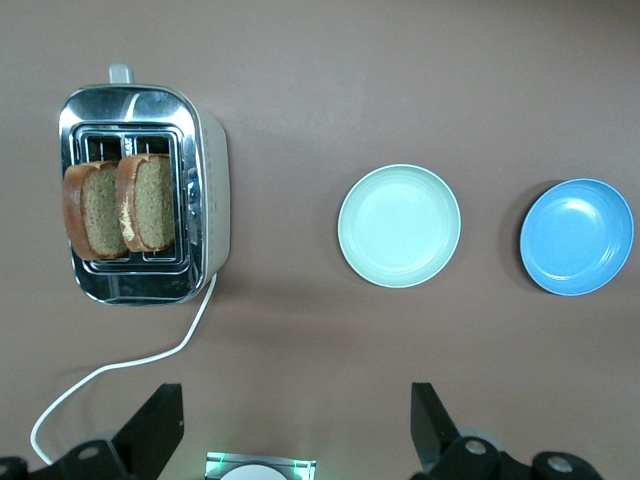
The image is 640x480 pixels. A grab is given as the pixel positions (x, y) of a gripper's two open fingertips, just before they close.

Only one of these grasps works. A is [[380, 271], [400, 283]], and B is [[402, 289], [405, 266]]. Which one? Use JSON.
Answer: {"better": "B", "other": "too_narrow"}

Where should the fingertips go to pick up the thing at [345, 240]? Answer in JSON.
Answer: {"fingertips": [[389, 265], [391, 288]]}

